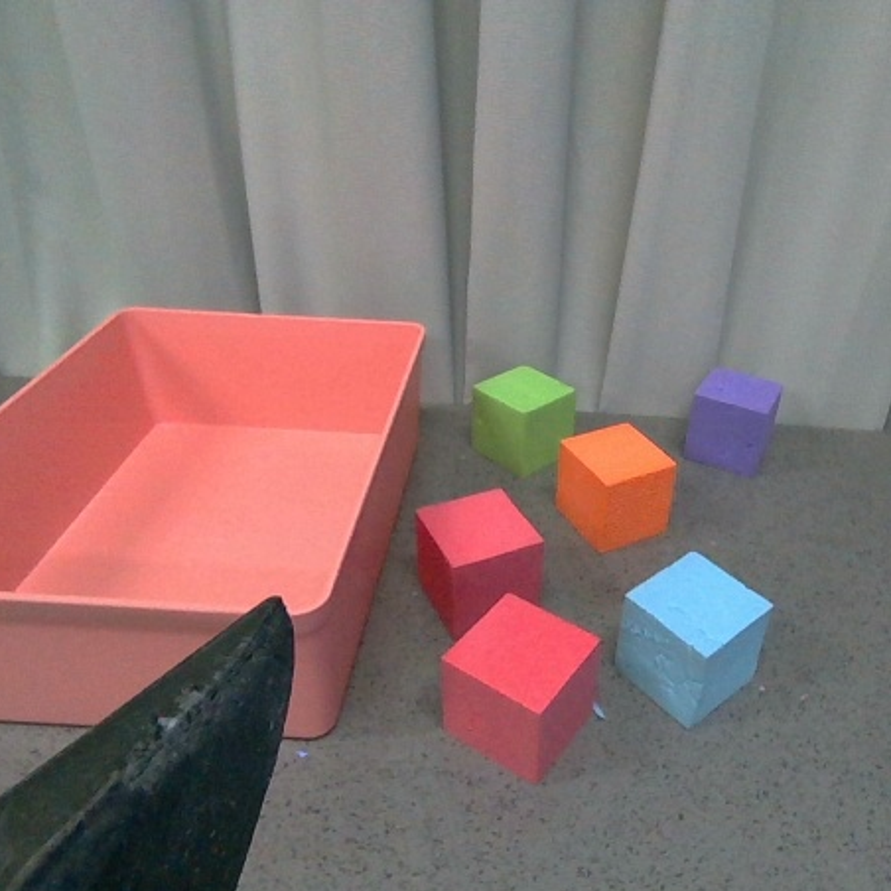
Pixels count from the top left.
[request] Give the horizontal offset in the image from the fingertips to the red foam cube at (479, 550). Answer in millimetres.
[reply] left: 46
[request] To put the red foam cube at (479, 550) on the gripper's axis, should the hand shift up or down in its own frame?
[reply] down
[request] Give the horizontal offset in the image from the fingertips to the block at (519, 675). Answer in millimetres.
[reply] left: 22
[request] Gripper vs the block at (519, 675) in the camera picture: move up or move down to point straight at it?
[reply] down
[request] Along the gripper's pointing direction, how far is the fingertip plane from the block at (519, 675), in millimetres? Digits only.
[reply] 206
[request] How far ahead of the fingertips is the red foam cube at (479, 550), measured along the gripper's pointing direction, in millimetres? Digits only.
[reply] 297
